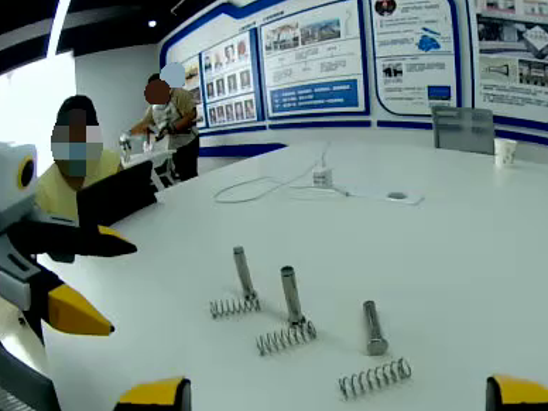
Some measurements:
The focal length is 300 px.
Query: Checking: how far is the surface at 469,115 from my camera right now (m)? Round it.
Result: approximately 1.56 m
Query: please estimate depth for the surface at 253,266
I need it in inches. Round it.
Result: approximately 15 in
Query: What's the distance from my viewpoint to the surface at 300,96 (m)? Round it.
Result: approximately 2.75 m
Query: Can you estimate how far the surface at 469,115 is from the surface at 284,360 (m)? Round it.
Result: approximately 1.96 m
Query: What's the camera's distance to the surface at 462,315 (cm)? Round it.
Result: approximately 21 cm
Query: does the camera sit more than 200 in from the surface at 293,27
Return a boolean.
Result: false
